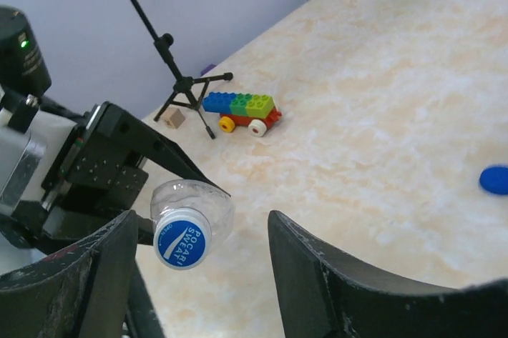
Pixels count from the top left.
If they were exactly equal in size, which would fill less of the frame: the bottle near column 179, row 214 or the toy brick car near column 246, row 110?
the toy brick car
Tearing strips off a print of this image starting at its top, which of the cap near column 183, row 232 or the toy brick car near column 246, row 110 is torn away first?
the toy brick car
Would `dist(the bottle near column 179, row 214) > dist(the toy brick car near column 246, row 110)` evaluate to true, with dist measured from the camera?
no
